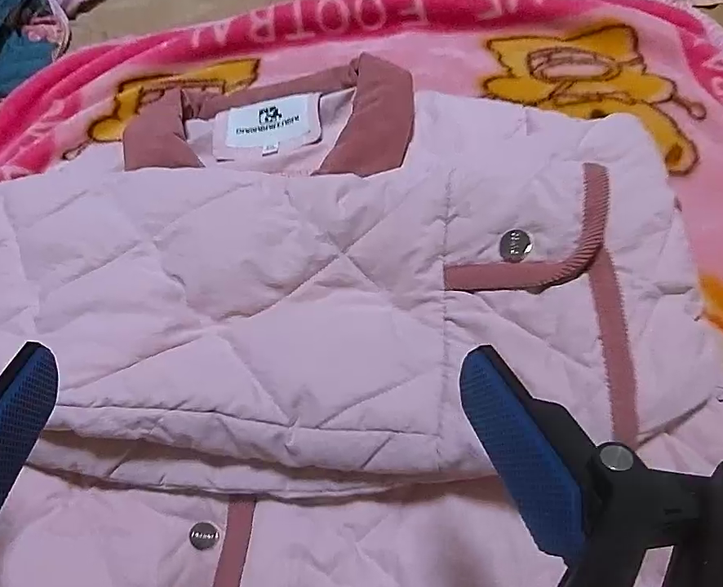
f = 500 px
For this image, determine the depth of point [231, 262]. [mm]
Approx. 235 mm.
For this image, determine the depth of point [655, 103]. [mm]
Approx. 367 mm.
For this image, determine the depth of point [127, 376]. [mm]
Approx. 198 mm.
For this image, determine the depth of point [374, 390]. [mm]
Approx. 195 mm.
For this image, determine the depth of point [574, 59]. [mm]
Approx. 413 mm.
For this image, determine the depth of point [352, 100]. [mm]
Approx. 370 mm.
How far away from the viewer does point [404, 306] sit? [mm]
Approx. 221 mm.
